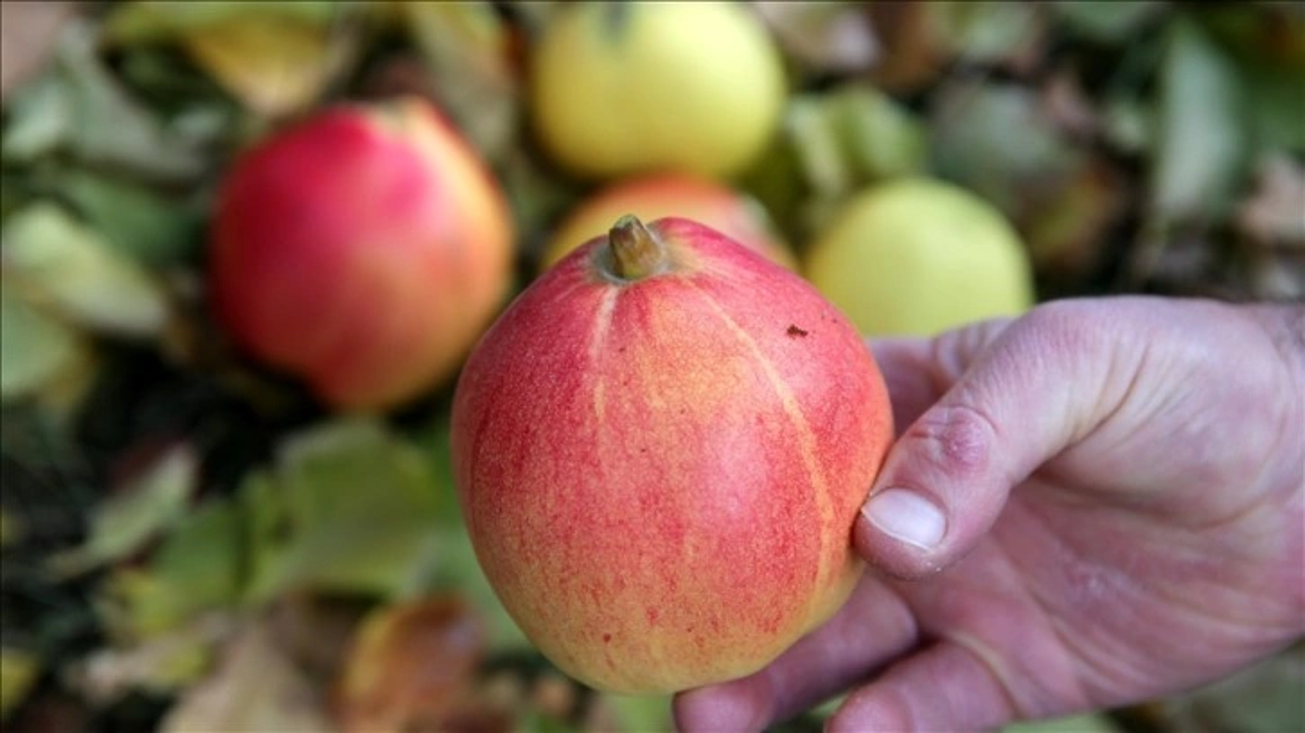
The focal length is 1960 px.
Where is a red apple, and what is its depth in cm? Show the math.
Pixel: (667, 459)
Edge pixels: (646, 692), (689, 221)
Apparent size = √((689 - 646)² + (692 - 221)²) = 473 px
Real size ≈ 8.8 cm
Distance = focal length × real size / apparent size = 1960 × 8.8 / 473 = 36.5 cm
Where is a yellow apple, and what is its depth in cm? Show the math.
Pixel: (919, 259)
Edge pixels: (806, 256), (1029, 264)
Apparent size = √((1029 - 806)² + (264 - 256)²) = 223 px
Real size ≈ 6.8 cm
Distance = focal length × real size / apparent size = 1960 × 6.8 / 223 = 59.8 cm
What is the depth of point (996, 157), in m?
0.661
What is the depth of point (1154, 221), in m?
0.651
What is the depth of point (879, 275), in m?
0.591
